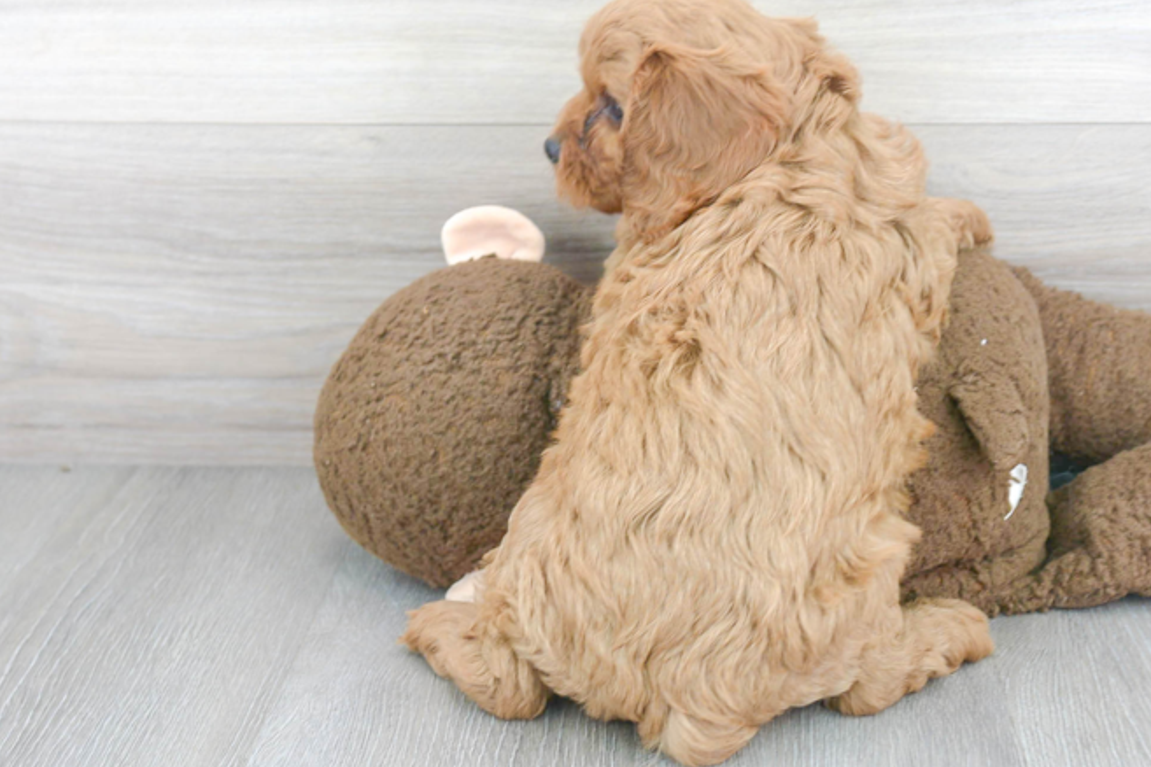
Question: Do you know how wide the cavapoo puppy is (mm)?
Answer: Approximately 129 millimetres

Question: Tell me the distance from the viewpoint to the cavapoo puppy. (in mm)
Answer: Approximately 555 millimetres

